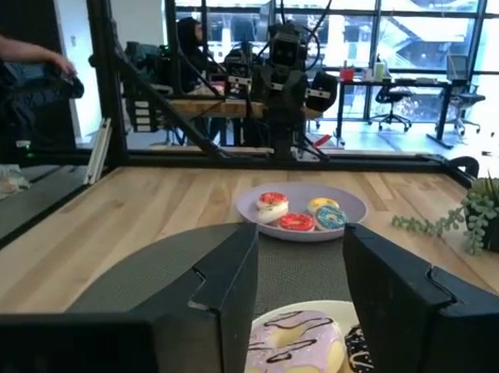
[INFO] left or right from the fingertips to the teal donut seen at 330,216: Right.
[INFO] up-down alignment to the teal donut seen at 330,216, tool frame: 16 cm down.
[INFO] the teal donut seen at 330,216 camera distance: 49 cm.
